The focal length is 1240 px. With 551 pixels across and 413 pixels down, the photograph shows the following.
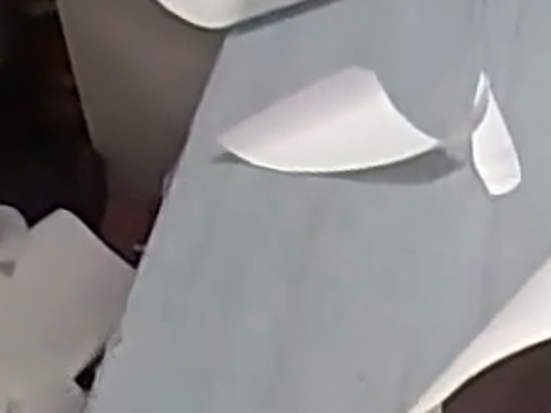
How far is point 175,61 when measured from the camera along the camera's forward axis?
1.801 metres

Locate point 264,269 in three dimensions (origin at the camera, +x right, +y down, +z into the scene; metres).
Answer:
(-0.009, 0.052, 1.005)

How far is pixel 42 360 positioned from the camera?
1.792 meters

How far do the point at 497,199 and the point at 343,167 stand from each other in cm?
13.5

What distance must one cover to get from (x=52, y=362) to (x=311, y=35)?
0.683 metres

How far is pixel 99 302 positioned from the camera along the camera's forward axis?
1839mm

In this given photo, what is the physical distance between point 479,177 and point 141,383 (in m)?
0.331

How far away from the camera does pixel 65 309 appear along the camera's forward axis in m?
1.827

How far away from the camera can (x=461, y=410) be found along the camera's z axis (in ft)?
2.689

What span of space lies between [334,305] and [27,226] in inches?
39.91

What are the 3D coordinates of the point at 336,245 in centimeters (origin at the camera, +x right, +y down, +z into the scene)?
(5.0, 3.2, 102.0)

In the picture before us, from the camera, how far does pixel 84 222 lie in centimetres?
193.9

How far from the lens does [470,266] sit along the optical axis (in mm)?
1006

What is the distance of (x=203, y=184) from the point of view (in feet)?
3.483

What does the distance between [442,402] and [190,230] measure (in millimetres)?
312

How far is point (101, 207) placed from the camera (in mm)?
2005

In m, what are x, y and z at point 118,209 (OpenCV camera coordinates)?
(-0.250, 0.005, 2.009)
